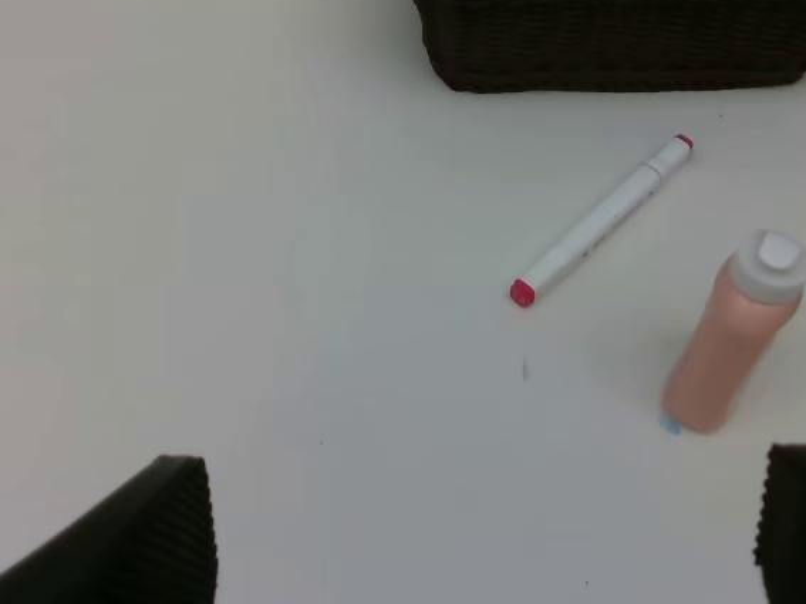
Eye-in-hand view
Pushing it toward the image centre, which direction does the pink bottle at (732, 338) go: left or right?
Left.
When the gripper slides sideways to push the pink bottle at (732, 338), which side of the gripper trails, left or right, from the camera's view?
Left.
